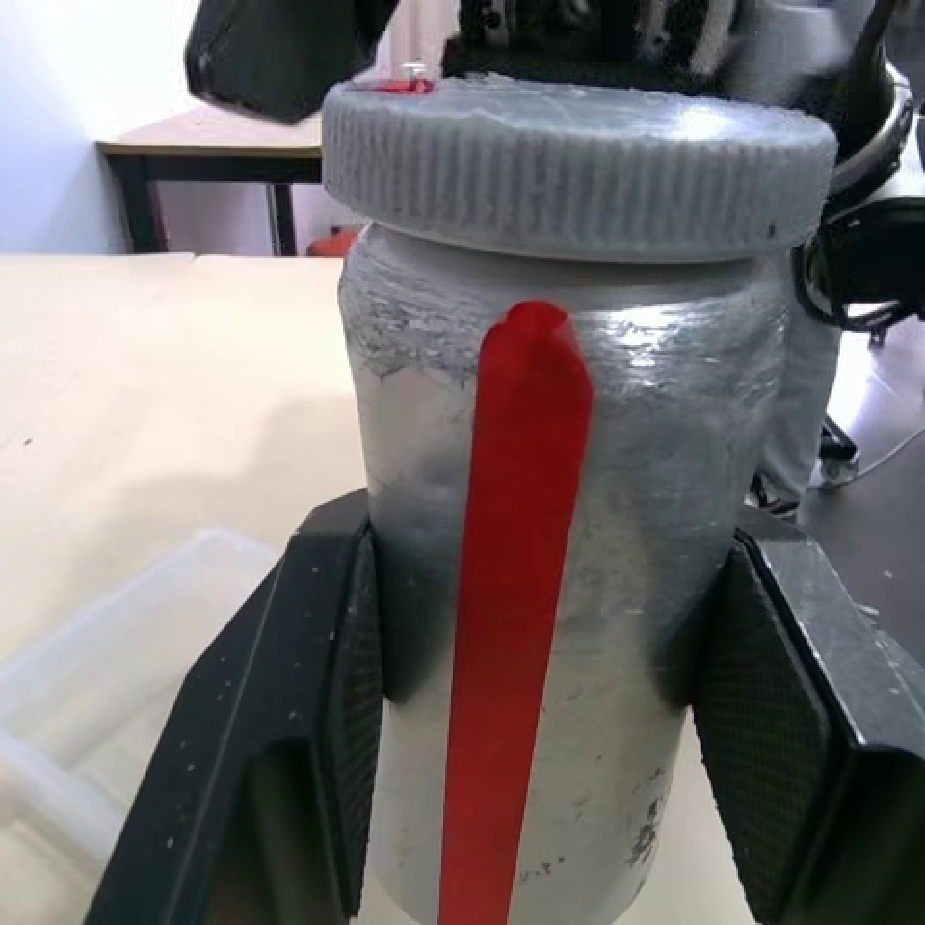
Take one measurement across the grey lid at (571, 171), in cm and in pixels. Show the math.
Real span ≈ 4.4 cm
Endpoints: (324, 149), (823, 195)
Span in the image = √((823 - 324)² + (195 - 149)²) = 501 px
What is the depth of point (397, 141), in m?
0.061
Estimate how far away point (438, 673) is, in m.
0.079
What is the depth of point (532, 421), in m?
0.064
